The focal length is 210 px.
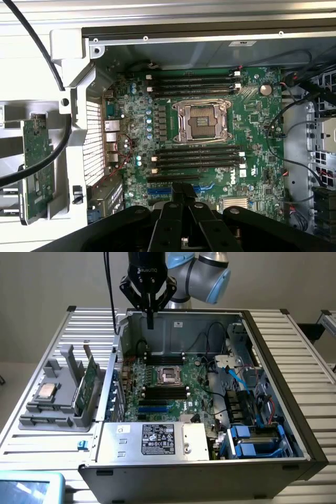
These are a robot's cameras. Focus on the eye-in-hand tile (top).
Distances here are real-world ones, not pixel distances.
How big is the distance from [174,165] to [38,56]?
0.318m

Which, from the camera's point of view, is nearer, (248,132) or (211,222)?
(211,222)

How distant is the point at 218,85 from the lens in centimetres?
35.8

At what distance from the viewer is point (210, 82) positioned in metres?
0.358

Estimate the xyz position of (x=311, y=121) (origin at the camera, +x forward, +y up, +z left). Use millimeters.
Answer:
(360, 13, -253)

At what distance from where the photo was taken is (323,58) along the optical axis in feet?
0.988

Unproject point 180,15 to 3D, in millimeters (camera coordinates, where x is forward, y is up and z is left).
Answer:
(369, 203, -22)

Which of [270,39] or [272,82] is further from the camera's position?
[272,82]

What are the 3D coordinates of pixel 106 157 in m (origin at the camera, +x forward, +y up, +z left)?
(0.332, -0.047, 0.099)

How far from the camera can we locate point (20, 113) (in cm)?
36.4

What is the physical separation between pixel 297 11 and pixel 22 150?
536 mm

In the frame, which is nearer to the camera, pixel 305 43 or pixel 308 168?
pixel 305 43

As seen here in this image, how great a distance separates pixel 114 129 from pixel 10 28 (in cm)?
27.8

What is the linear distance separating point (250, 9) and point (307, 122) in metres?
0.222

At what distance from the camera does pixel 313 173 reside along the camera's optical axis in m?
0.362

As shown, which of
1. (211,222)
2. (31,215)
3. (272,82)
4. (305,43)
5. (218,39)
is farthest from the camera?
(272,82)

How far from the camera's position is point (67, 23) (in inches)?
14.70

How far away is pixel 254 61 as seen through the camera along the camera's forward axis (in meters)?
0.327

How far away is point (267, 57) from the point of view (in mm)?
306

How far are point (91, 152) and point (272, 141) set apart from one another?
297mm

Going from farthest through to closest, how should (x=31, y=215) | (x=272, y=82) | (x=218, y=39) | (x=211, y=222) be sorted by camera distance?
(x=272, y=82) → (x=31, y=215) → (x=218, y=39) → (x=211, y=222)

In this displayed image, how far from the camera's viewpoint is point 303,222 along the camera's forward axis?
362mm

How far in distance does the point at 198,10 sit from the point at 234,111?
0.192 meters
